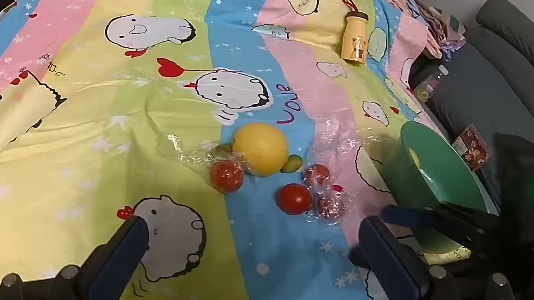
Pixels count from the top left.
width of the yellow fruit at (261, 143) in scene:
5.6 cm
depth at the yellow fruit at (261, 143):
24.2 cm
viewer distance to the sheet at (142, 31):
37.2 cm
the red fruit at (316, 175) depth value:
26.9 cm
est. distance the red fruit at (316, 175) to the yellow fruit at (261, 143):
7.5 cm
